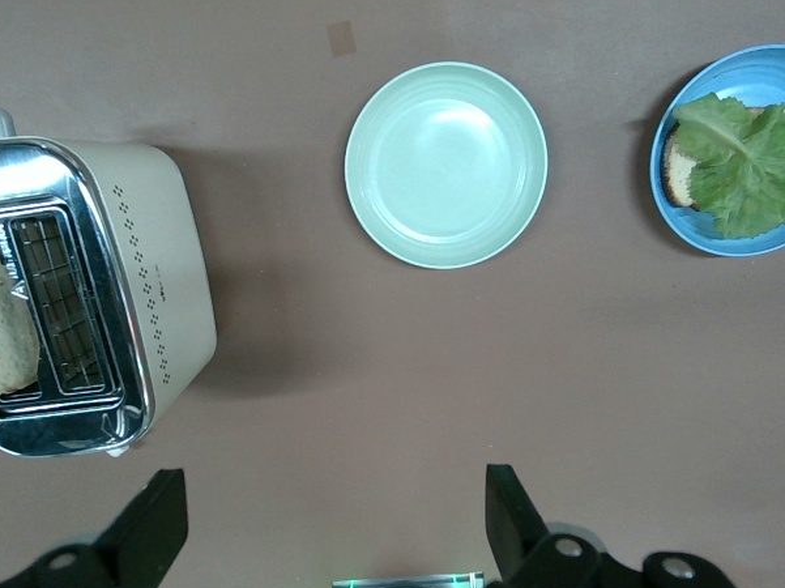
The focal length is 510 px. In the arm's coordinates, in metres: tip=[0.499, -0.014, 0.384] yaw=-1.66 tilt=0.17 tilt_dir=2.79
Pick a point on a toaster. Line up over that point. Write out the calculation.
Toaster: pixel (145, 255)
Where the gripper would land: (377, 251)
Error right in the picture ≈ -0.184 m
Error up in the picture ≈ 0.027 m
Picture right, in the arm's axes = (cos(yaw), sin(yaw)) = (cos(-1.66), sin(-1.66)) = (-0.089, -0.996)
Picture up, in the arm's axes = (-sin(yaw), cos(yaw)) = (0.996, -0.089)
Move = error right × picture right + error up × picture up = -0.184 × (-0.089, -0.996) + 0.027 × (0.996, -0.089) = (0.043, 0.181) m
New position = tip + move = (0.499, -0.014) + (0.043, 0.181) = (0.542, 0.167) m
Length of the move = √(0.043² + 0.181²) = 0.186 m
Already lined up (within 0.02 m)? 0.186 ≥ 0.02, so no
